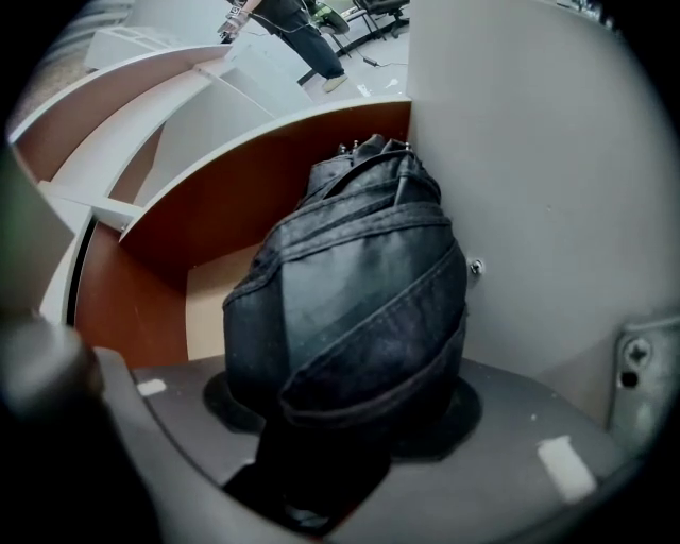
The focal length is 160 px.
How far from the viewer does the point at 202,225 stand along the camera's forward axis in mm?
115

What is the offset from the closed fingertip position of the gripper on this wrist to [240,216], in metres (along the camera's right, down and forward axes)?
(-0.078, -0.095, 0.014)

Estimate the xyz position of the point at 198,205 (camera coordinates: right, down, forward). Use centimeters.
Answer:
(-10.8, -4.6, 9.4)

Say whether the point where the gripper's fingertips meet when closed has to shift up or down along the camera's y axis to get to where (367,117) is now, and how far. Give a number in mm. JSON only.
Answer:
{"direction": "up", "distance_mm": 135}

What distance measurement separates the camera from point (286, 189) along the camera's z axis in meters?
0.107

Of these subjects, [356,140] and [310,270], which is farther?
[356,140]

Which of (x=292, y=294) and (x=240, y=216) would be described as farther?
(x=240, y=216)

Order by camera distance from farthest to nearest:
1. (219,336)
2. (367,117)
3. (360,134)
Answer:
(219,336) → (360,134) → (367,117)

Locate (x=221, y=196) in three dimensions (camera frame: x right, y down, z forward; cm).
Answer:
(-8.6, -5.0, 9.4)

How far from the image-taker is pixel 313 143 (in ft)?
0.260

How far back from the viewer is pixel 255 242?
163mm

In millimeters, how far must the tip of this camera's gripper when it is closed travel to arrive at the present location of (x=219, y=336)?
136

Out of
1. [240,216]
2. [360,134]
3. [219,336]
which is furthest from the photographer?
[219,336]

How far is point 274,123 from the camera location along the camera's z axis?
0.066m

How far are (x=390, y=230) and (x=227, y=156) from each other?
100 millimetres

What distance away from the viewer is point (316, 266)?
76 mm

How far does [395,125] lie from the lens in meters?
0.075

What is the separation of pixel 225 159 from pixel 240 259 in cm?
11.9

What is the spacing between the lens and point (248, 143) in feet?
0.224

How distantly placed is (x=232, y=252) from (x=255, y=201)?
0.092 metres

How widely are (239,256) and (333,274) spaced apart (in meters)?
0.148

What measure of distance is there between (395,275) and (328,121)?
0.287ft

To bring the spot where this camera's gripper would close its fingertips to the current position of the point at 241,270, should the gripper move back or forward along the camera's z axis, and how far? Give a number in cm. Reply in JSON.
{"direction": "forward", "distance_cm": 5.7}

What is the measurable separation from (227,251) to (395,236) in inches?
7.12

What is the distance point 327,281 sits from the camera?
0.073 meters

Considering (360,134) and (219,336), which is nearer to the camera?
(360,134)

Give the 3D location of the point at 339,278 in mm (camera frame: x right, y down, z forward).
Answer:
(-1, 6, 73)
